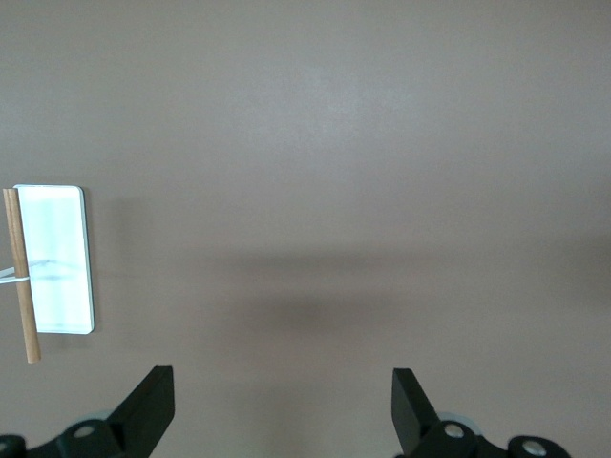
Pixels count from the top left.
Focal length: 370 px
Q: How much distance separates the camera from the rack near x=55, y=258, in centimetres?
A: The rack near x=55, y=258 sits about 58 centimetres away.
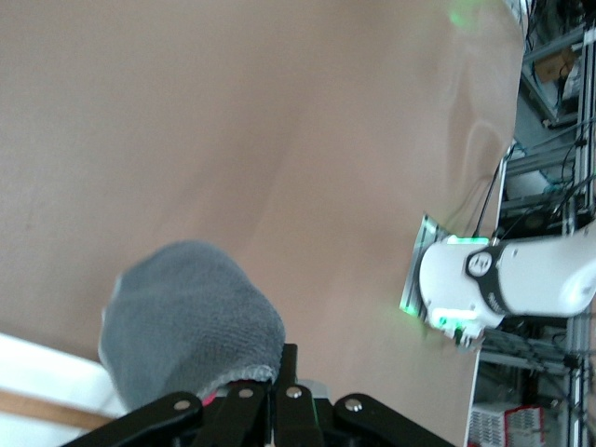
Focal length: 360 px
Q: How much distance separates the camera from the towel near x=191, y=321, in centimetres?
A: The towel near x=191, y=321 sits about 16 centimetres away.
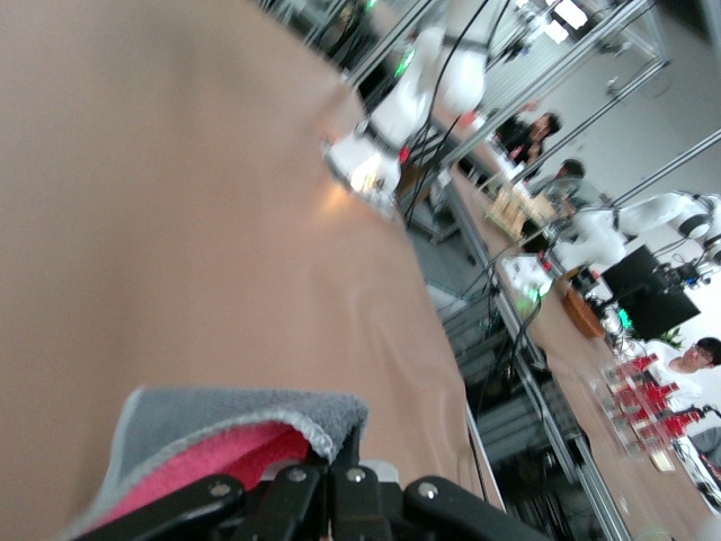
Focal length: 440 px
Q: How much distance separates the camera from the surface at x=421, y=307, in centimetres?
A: The surface at x=421, y=307 sits about 102 centimetres away.
